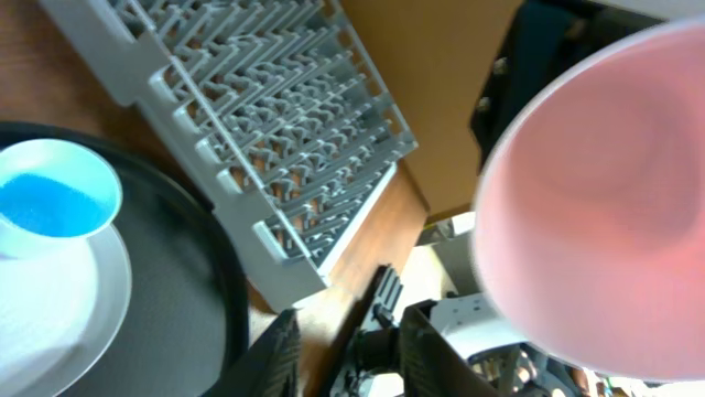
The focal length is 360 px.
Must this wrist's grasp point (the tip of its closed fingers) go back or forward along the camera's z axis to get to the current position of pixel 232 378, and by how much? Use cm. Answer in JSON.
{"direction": "back", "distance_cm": 3.5}

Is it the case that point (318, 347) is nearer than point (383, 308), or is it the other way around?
point (318, 347)

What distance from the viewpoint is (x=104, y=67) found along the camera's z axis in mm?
387

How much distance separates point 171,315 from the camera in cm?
36.7

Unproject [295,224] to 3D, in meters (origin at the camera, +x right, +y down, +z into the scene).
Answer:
(-0.088, 0.039, 0.550)

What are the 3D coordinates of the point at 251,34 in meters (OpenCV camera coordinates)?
(-0.171, -0.276, 0.601)

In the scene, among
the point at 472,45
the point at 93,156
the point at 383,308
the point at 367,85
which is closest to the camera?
the point at 93,156

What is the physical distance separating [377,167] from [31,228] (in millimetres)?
539

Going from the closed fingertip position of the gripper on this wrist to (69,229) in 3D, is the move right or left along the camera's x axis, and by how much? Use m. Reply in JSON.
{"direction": "left", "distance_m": 0.232}

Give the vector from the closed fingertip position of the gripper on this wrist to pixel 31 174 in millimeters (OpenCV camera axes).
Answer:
(-251, -52, 182)

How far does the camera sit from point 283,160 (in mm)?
551

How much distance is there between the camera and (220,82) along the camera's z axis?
52.5cm

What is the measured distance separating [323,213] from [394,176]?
13.22 inches

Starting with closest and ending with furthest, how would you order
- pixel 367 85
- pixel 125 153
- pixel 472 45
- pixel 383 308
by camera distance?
pixel 125 153, pixel 383 308, pixel 472 45, pixel 367 85

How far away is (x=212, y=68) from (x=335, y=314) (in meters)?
0.403

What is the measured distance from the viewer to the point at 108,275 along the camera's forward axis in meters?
0.326

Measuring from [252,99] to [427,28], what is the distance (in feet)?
1.332

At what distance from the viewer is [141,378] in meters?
0.328

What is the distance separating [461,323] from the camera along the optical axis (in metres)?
0.424

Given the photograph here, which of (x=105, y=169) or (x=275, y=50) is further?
(x=275, y=50)

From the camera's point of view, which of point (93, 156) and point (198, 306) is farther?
point (198, 306)

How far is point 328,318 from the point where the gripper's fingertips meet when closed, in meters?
0.478

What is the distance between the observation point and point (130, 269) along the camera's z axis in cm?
35.1

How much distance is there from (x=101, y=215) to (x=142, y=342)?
0.135 metres

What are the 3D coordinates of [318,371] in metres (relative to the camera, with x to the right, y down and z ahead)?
(-0.048, 0.241, 0.498)

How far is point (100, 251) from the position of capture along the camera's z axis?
0.329 m

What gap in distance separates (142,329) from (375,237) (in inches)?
18.09
